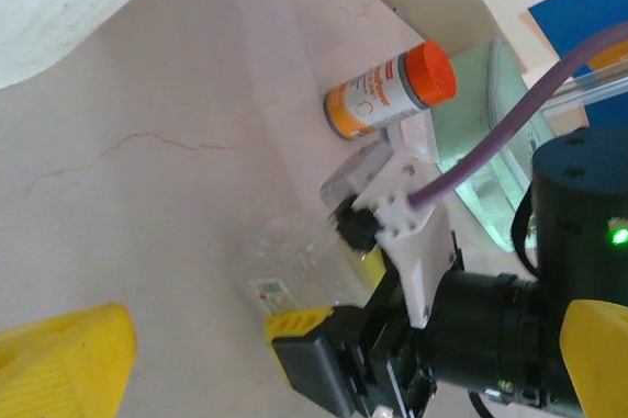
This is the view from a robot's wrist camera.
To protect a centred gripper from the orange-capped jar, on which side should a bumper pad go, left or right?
Right.
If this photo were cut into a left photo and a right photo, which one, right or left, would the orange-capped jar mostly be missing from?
Left.
